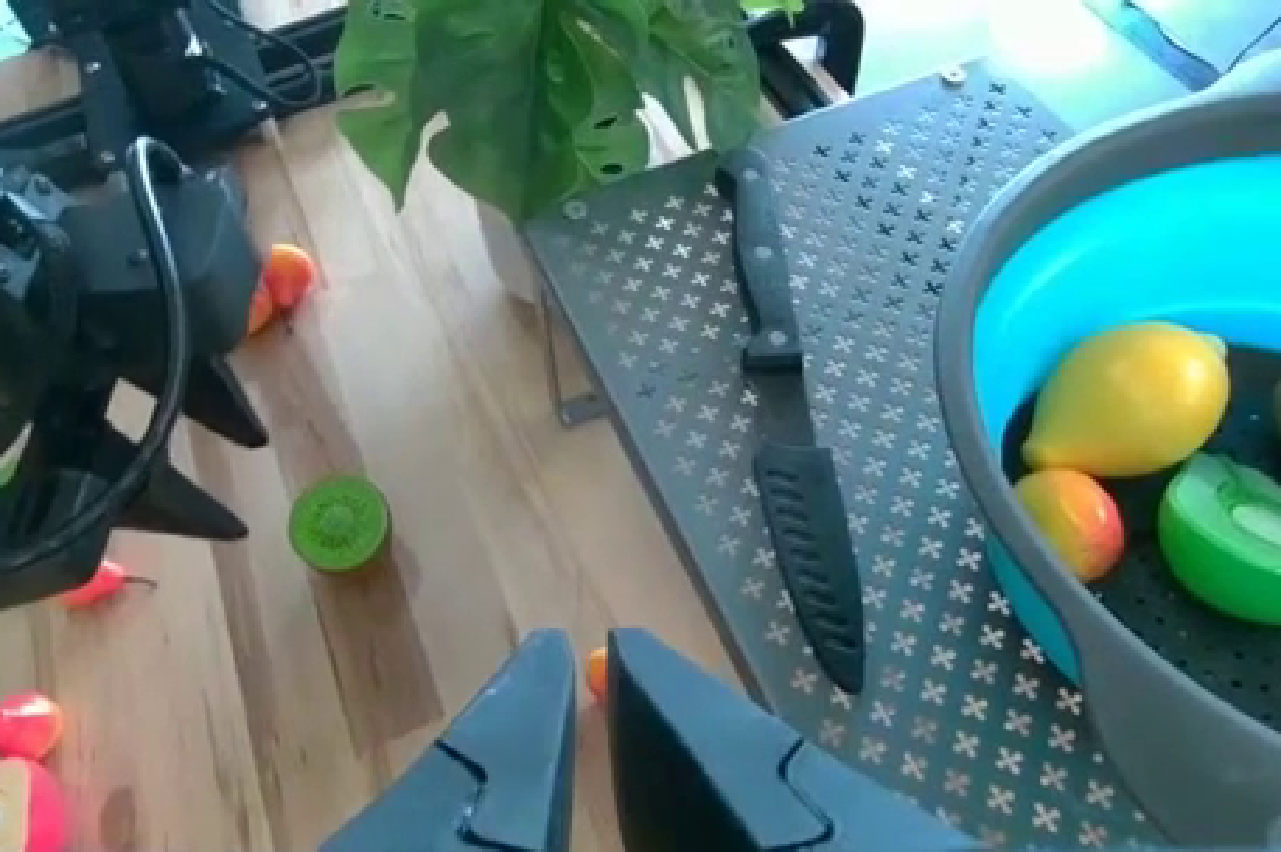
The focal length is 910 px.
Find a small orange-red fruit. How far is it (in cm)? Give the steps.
Pixel: (1072, 525)
Endpoints: (1043, 468), (1112, 567)
Apparent size = √((1112 − 1043)² + (567 − 468)²) = 121 px
True size ≈ 3.1 cm
Distance from the camera = focal length × true size ÷ apparent size = 910 × 3.1 ÷ 121 = 23.3 cm
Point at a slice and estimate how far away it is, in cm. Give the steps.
Pixel: (340, 525)
Endpoints: (288, 529), (392, 520)
Apparent size = √((392 − 288)² + (529 − 520)²) = 104 px
True size ≈ 5.0 cm
Distance from the camera = focal length × true size ÷ apparent size = 910 × 5.0 ÷ 104 = 43.8 cm
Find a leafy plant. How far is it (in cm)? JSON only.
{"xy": [553, 82], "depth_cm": 32.6}
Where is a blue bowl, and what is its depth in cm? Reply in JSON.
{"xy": [1058, 309], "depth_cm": 25.9}
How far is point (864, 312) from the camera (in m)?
0.319
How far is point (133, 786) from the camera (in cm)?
40.8
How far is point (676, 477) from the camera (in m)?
0.299
